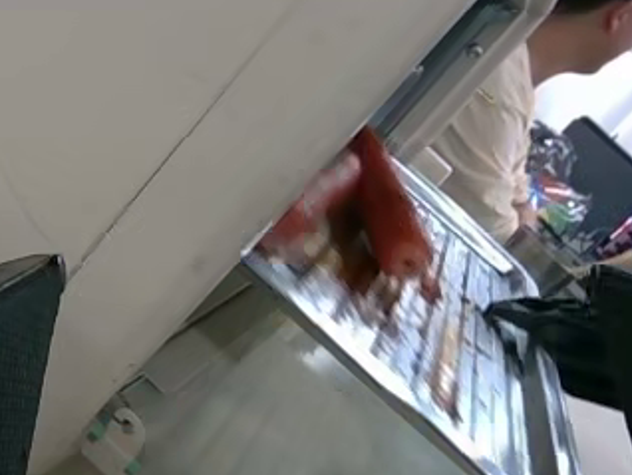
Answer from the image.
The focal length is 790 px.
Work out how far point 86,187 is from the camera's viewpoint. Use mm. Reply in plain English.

The camera is separated from point 86,187 by 136 millimeters.

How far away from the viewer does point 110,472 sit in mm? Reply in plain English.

The range from the camera to point 110,472 is 173 millimeters.

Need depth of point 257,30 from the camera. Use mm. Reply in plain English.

Seen from the camera, point 257,30 lies at a depth of 128 millimeters.

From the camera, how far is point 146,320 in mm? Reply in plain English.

Looking through the camera, point 146,320 is about 139 millimeters away.

